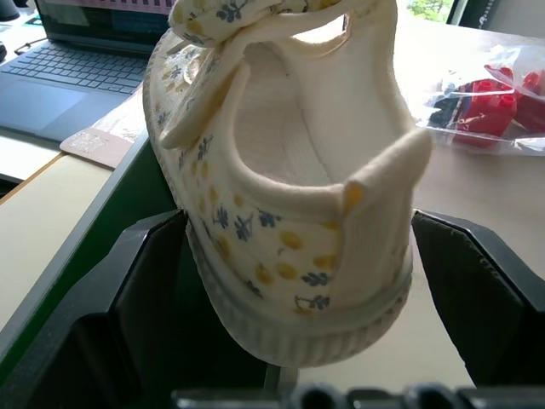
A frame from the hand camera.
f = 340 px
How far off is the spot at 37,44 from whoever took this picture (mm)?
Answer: 518
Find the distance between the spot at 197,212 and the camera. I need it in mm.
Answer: 94
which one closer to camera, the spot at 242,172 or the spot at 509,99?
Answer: spot at 242,172
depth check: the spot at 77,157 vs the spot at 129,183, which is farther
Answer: spot at 77,157
